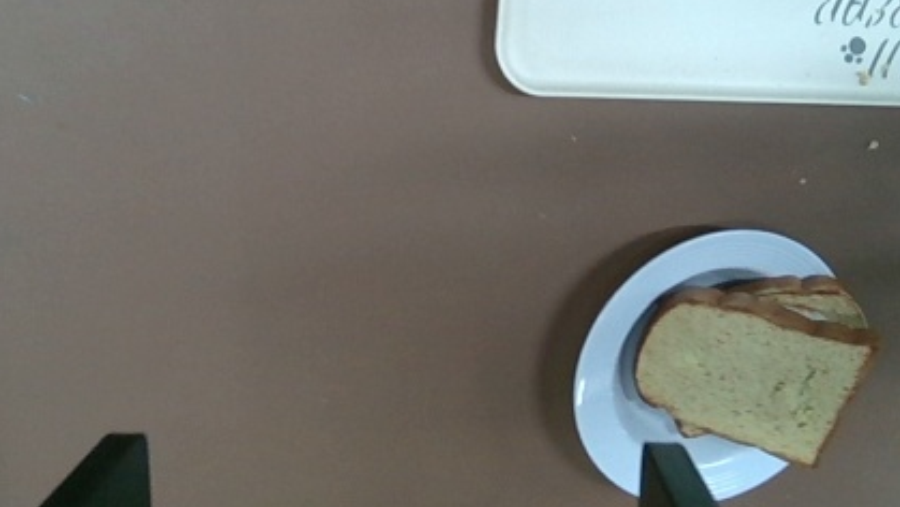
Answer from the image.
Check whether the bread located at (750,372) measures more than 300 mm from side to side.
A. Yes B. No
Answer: B
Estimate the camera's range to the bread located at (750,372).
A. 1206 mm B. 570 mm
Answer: B
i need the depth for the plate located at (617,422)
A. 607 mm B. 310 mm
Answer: A
